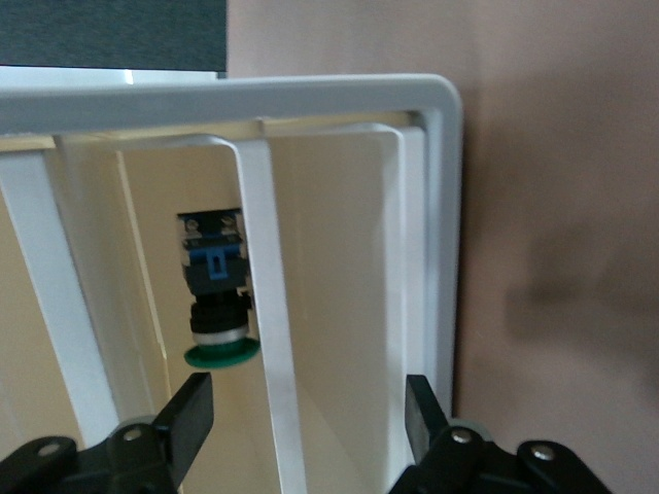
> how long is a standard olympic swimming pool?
An Olympic swimming pool is 50 metres long.
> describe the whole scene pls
A pale bin with dividers sits on a brownish surface, and one compartment holds a black push-button switch with a green cap and a blue part. Two black gripper fingers come in from the bottom edge. A dark textured patch is visible at the top left.
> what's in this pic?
A gripper's two black fingers reach over a light-coloured divided bin holding a push-button switch with a green cap.
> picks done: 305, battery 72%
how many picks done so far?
305 picks
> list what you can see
A divided bin, a green-capped push-button switch, two black gripper fingers, a brownish surface and a dark patch at top left.
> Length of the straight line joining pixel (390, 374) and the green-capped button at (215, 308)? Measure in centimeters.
9.8 centimeters.
